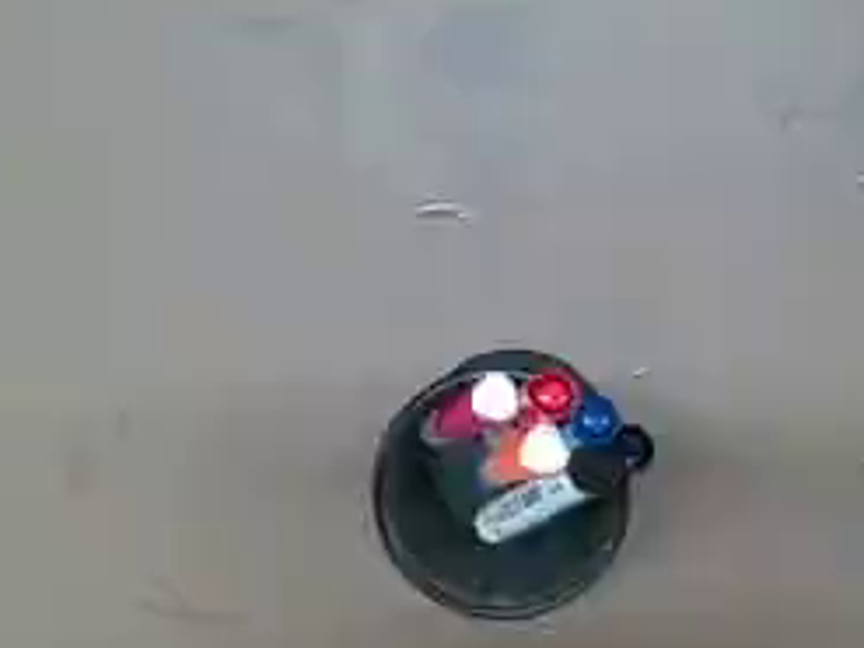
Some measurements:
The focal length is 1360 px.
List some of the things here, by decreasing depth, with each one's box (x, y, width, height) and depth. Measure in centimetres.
red marker: [525, 371, 56, 53], 43.4 cm
blue marker: [570, 392, 53, 56], 43.3 cm

